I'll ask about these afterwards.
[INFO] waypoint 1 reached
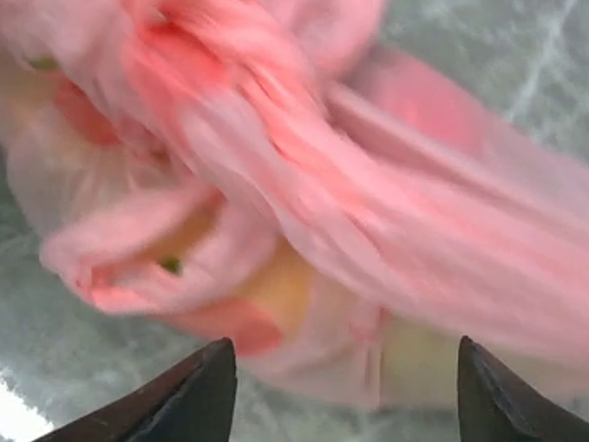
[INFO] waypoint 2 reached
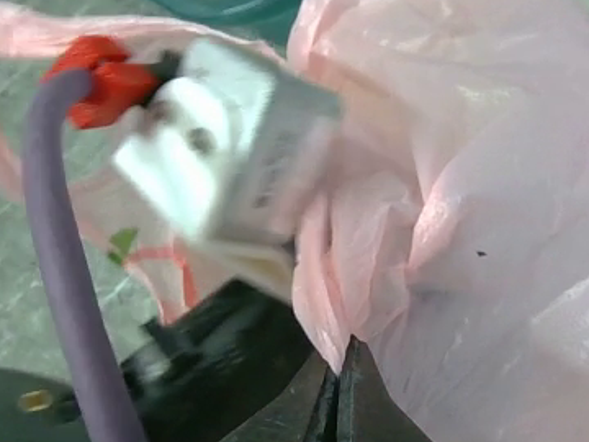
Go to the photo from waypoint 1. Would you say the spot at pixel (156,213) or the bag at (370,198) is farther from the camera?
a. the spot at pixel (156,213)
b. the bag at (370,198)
a. the spot at pixel (156,213)
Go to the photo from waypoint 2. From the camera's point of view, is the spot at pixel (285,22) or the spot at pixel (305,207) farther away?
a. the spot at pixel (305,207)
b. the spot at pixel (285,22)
b. the spot at pixel (285,22)
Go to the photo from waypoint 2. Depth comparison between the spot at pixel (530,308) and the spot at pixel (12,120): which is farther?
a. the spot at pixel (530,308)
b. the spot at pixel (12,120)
b. the spot at pixel (12,120)
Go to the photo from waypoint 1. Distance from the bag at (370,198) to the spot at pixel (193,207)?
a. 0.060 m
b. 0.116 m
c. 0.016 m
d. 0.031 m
a. 0.060 m
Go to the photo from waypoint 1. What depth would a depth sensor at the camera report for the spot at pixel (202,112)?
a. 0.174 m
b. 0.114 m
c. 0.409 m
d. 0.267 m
a. 0.174 m
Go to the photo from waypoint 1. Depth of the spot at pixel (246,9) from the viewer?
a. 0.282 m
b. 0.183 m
b. 0.183 m
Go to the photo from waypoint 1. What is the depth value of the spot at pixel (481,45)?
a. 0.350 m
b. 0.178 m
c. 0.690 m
a. 0.350 m
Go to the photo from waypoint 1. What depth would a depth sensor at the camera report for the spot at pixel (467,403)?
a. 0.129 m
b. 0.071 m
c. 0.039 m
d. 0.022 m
a. 0.129 m
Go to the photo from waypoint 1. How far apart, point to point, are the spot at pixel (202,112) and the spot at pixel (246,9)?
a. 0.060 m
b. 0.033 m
b. 0.033 m
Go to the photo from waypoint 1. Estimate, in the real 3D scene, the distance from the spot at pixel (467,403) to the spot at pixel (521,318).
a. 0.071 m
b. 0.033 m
a. 0.071 m
